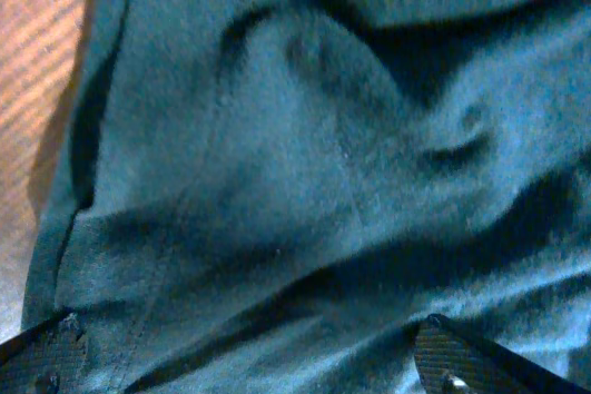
Report the depth value at the cloth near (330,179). Reply in plain English.
Approximately 91 millimeters.
If the gripper were to line up with the cloth, would it shift left or right? Reply in plain English.
Confirmed: right.
The cloth: how far above or below the gripper axis, as the wrist camera sees it? Reply in plain English.
You need 38 millimeters up.
